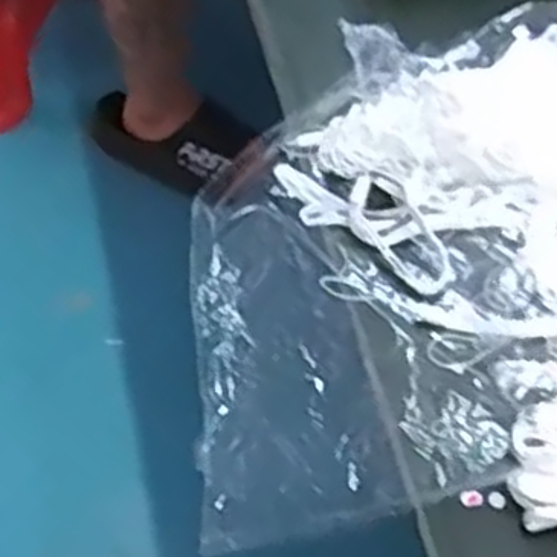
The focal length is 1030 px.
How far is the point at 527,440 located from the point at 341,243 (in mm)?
123

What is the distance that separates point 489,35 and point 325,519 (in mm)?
256

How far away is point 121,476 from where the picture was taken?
138.1 cm

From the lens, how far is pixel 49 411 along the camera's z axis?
1.423 metres

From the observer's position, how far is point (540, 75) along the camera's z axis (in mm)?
506

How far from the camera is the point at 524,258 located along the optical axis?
459mm

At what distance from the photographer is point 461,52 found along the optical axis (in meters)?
0.517

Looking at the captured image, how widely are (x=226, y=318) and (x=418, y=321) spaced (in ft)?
0.278

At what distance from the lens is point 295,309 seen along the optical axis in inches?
18.09

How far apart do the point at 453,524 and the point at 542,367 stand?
0.076m

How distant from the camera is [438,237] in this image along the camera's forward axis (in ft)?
1.535

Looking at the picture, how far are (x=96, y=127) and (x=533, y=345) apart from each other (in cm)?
112.7

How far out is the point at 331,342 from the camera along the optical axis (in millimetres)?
448

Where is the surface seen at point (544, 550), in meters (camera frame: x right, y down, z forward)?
(0.098, 0.102, 0.388)

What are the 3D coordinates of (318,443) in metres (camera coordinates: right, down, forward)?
(0.016, 0.068, 0.423)

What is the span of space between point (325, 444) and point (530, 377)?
0.086 metres

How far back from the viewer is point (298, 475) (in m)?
0.416

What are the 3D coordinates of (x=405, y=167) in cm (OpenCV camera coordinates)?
(5.6, -4.9, 47.0)
